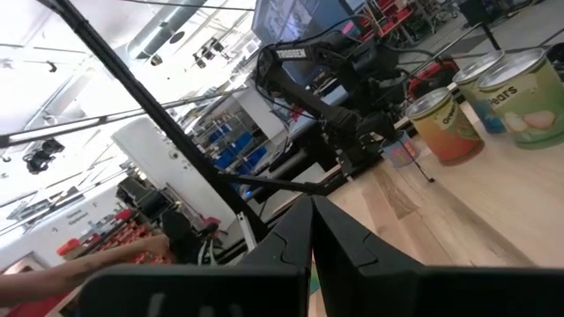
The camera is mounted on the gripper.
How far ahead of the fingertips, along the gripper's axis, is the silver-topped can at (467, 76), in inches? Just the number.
13.3
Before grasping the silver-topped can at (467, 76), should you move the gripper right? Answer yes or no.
yes
